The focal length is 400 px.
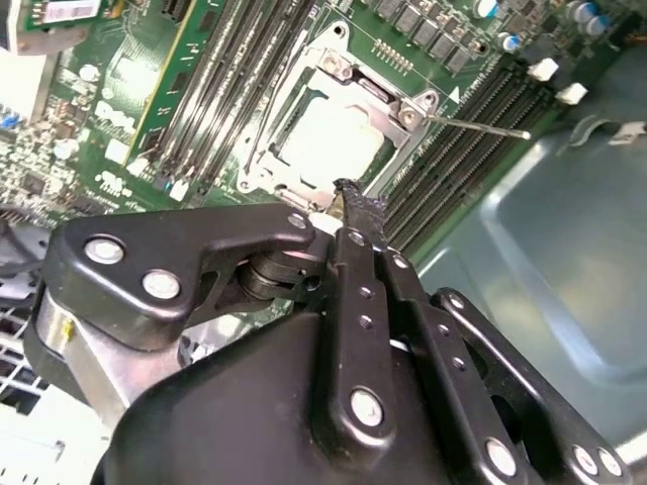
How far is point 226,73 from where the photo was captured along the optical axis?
0.193 m

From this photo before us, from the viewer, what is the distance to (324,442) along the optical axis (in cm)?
6.0

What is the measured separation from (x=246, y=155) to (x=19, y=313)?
19.1 cm

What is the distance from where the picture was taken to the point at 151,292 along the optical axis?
0.068 m

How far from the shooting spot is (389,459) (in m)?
0.064

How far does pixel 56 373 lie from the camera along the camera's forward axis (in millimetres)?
79

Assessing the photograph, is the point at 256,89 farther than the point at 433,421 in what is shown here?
Yes

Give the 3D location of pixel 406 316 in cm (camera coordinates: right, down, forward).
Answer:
(2.1, 1.9, 9.9)

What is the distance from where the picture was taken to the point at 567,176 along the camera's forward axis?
190mm

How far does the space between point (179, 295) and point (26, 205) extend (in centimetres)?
22.6

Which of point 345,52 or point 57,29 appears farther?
point 345,52

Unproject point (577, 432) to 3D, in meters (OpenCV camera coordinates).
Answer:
(0.055, 0.041, 0.085)

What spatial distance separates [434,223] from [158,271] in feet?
0.638

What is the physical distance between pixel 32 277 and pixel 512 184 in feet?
1.064

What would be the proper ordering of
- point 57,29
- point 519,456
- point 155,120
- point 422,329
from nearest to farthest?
point 519,456
point 422,329
point 57,29
point 155,120

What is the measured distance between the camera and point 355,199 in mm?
154

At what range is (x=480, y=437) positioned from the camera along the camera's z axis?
0.066 metres
